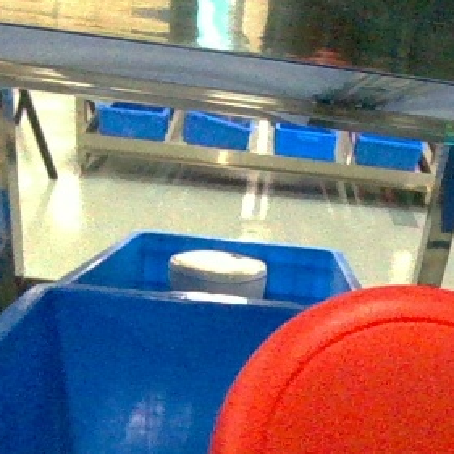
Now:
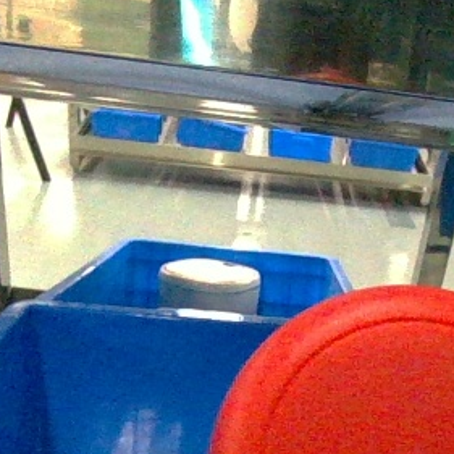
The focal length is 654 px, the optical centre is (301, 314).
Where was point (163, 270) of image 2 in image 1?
[173, 260]
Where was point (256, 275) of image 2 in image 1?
[262, 266]
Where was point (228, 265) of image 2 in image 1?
[235, 257]
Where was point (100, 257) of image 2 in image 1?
[111, 248]
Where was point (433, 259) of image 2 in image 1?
[434, 254]
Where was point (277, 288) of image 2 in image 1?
[283, 279]
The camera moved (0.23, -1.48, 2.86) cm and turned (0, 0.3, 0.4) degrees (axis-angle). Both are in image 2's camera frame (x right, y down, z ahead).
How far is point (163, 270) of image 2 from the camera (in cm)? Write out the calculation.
Same point in image 1: (173, 260)
Lens distortion: small
With the camera's turn undone = (173, 260) rotated by (0, -0.3, -0.4) degrees = (169, 261)
Disparity in y = 261 − 270 = -9 px, too small to triangulate
Depth ≈ 91.2 cm
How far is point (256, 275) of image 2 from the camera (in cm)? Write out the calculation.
Same point in image 1: (262, 266)
Lens distortion: small
With the camera's turn undone = (262, 266) rotated by (0, -0.3, -0.4) degrees = (258, 266)
Disparity in y = 266 − 275 = -9 px, too small to triangulate
Depth ≈ 95.0 cm
